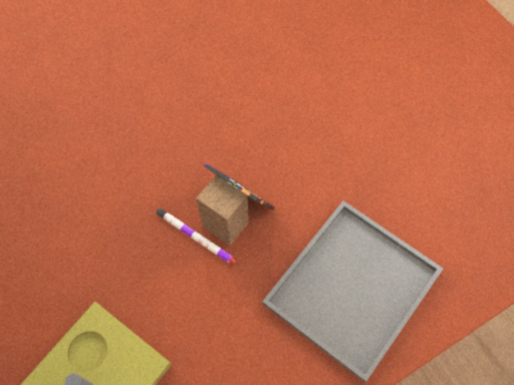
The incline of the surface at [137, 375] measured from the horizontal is 0 deg.
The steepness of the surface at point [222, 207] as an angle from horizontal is 1 deg.
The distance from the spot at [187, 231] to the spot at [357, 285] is 25 cm.
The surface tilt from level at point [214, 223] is 90 deg.
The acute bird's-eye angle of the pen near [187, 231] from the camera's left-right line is 35 deg.
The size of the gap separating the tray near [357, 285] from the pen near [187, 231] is 6 cm.
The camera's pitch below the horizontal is 64 deg.
